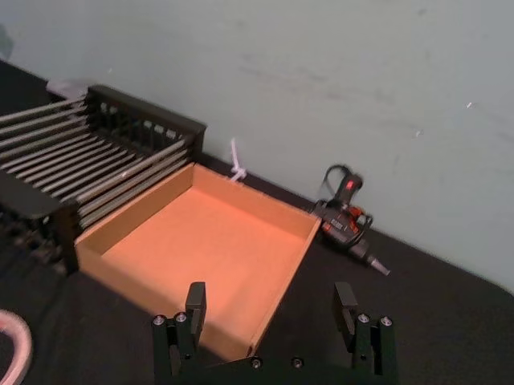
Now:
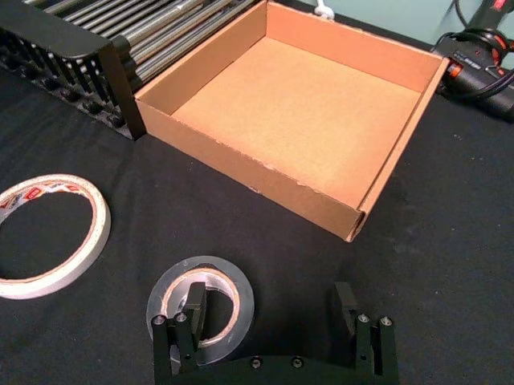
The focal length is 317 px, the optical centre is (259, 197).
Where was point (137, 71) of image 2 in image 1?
[80, 222]
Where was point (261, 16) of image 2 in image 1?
[188, 175]
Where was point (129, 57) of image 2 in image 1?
[76, 212]
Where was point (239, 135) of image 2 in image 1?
[161, 273]
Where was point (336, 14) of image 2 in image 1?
[247, 173]
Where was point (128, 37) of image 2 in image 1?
[77, 198]
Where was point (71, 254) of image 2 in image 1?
out of view
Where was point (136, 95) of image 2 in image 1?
[76, 241]
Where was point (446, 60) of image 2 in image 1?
[318, 221]
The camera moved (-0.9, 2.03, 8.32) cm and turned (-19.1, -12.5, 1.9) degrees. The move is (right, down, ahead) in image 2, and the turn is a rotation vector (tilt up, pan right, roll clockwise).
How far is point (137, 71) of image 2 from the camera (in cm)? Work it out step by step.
Same point in image 1: (80, 222)
Lens distortion: small
Without the rotation = (80, 222) rotated by (19.1, 12.5, -1.9) degrees = (159, 121)
Disparity in y = 121 − 71 = 50 px
Pixels from centre = 121 − 197 = -76 px
Depth = (focal length × move down − pixels from centre × move ahead) ÷ disparity = (317 × 2.03 − (-76) × 8.32) ÷ 50 = (643.51 − (-632.32)) ÷ 50 = 1275.83 ÷ 50 = 25.5 cm
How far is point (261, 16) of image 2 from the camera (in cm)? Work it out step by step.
Same point in image 1: (188, 175)
Lens distortion: small
Without the rotation = (188, 175) rotated by (19.1, 12.5, -1.9) degrees = (254, 65)
Disparity in y = 65 − 16 = 49 px
Pixels from centre = 65 − 197 = -132 px
Depth = (focal length × move down − pixels from centre × move ahead) ÷ disparity = (317 × 2.03 − (-132) × 8.32) ÷ 49 = (643.51 − (-1098.24)) ÷ 49 = 1741.75 ÷ 49 = 35.5 cm
